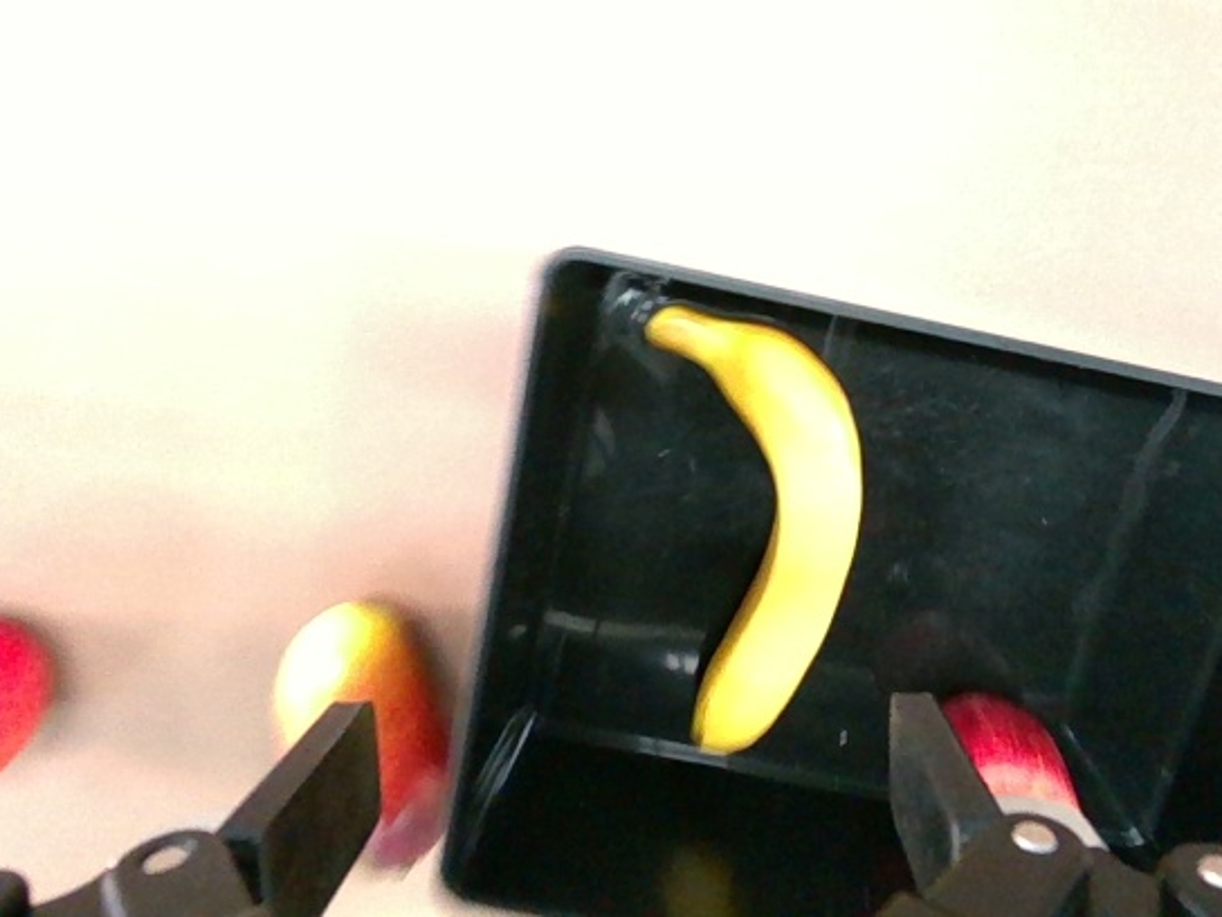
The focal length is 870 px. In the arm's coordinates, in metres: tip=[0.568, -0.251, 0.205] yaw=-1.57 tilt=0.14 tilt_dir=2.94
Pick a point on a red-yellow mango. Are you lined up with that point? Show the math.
Red-yellow mango: pixel (353, 684)
Where the gripper would land: (683, 422)
Offset right in the picture ≈ -0.133 m
Offset up in the picture ≈ -0.095 m
Picture right, in the arm's axes = (cos(yaw), sin(yaw)) = (cos(-1.57), sin(-1.57)) = (0.001, -1.000)
Picture up, in the arm's axes = (-sin(yaw), cos(yaw)) = (1.000, 0.001)
Move = offset right · picture right + offset up · picture up = -0.133 · (0.001, -1.000) + (-0.095) · (1.000, 0.001) = (-0.095, 0.133) m
New position = tip + move = (0.568, -0.251) + (-0.095, 0.133) = (0.473, -0.118) m
Distance to move = √((-0.095)² + 0.133²) = 0.163 m
Lined up (within 0.02 m)? 0.163 ≥ 0.02, so no
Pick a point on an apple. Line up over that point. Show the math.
Apple: pixel (1011, 749)
Where the gripper would land: (683, 422)
Offset right in the picture ≈ 0.130 m
Offset up in the picture ≈ -0.123 m
Picture right, in the arm's axes = (cos(yaw), sin(yaw)) = (cos(-1.57), sin(-1.57)) = (0.001, -1.000)
Picture up, in the arm's axes = (-sin(yaw), cos(yaw)) = (1.000, 0.001)
Move = offset right · picture right + offset up · picture up = 0.130 · (0.001, -1.000) + (-0.123) · (1.000, 0.001) = (-0.123, -0.130) m
New position = tip + move = (0.568, -0.251) + (-0.123, -0.130) = (0.445, -0.381) m
Distance to move = √((-0.123)² + (-0.130)²) = 0.179 m
Lined up already (within 0.02 m)? 0.179 ≥ 0.02, so no
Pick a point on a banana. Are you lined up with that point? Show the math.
Banana: pixel (780, 522)
Where the gripper would land: (683, 422)
Offset right in the picture ≈ 0.039 m
Offset up in the picture ≈ -0.031 m
Picture right, in the arm's axes = (cos(yaw), sin(yaw)) = (cos(-1.57), sin(-1.57)) = (0.001, -1.000)
Picture up, in the arm's axes = (-sin(yaw), cos(yaw)) = (1.000, 0.001)
Move = offset right · picture right + offset up · picture up = 0.039 · (0.001, -1.000) + (-0.031) · (1.000, 0.001) = (-0.031, -0.039) m
New position = tip + move = (0.568, -0.251) + (-0.031, -0.039) = (0.537, -0.290) m
Distance to move = √((-0.031)² + (-0.039)²) = 0.050 m
Lined up (within 0.02 m)? 0.050 ≥ 0.02, so no
